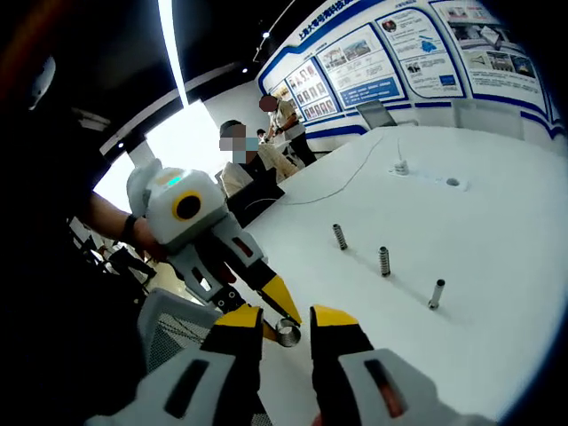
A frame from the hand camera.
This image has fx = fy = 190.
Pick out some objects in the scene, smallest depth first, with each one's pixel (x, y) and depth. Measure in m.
metal cylinder: [288, 335], 0.133 m
metal cylinder: [434, 303], 0.170 m
gray mesh basket: [168, 323], 0.236 m
metal cylinder: [384, 259], 0.244 m
metal cylinder: [337, 230], 0.335 m
black laptop: [253, 200], 0.674 m
gray chair: [374, 114], 1.652 m

